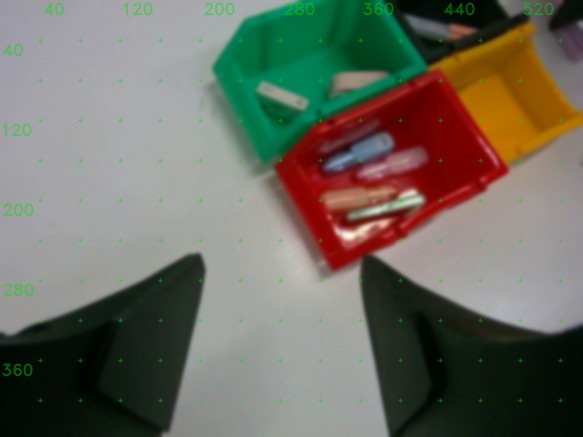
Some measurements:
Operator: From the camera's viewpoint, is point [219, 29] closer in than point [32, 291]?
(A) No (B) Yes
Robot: (A) No
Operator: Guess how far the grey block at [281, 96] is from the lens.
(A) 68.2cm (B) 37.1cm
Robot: (B) 37.1cm
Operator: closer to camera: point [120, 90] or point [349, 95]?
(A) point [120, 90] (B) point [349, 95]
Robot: (B) point [349, 95]
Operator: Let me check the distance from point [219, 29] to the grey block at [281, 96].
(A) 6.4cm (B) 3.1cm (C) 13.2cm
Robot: (C) 13.2cm
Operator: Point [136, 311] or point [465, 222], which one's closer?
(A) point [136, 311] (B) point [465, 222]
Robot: (A) point [136, 311]
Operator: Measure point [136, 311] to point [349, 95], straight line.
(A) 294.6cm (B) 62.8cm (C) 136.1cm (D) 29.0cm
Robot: (D) 29.0cm
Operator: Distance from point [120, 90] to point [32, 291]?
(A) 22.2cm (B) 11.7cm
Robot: (A) 22.2cm
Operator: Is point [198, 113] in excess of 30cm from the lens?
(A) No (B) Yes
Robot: (B) Yes
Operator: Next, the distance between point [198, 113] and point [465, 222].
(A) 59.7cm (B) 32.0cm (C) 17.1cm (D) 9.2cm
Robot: (B) 32.0cm
